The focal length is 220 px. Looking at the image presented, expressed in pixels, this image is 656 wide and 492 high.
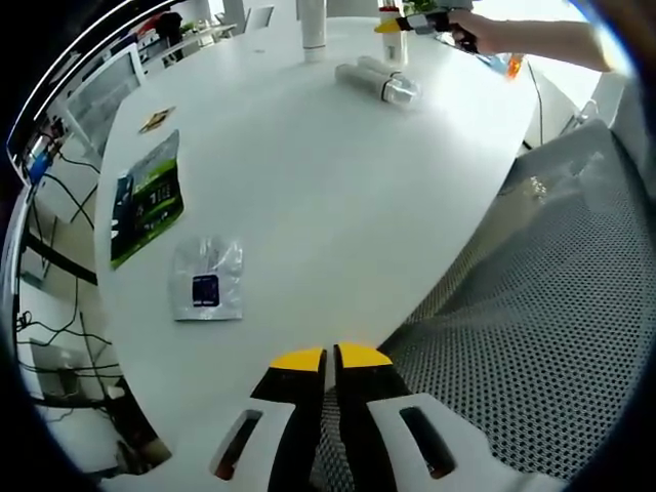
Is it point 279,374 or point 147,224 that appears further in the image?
point 147,224

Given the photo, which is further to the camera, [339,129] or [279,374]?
[339,129]

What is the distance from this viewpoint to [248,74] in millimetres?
280

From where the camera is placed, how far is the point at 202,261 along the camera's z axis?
0.464 feet

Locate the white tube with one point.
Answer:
(313,26)

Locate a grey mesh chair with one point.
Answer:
(554, 338)

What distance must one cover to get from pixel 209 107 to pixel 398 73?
27.2 cm

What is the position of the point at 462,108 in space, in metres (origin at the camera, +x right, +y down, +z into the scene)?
(0.201, -0.212, 0.240)

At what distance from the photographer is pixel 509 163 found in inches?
7.66

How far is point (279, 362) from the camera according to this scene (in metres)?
0.09

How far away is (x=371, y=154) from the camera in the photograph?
18.4cm

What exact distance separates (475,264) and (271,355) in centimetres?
16.3

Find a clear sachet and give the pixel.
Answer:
[208, 279]

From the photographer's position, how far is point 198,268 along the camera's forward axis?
0.458 feet

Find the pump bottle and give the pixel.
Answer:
(395, 43)

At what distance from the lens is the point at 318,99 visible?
0.736 ft

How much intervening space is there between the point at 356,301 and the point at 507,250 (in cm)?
14.6

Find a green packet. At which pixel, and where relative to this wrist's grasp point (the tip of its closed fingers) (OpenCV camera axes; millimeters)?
(149, 200), offset (-188, -98, 38)

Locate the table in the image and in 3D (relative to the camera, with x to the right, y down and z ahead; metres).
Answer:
[308, 185], at (-0.019, -0.048, 0.168)

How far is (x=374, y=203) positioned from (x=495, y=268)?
4.60 inches

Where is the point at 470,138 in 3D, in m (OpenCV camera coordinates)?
(0.172, -0.133, 0.206)

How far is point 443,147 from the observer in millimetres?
193

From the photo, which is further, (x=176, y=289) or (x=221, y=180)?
(x=221, y=180)
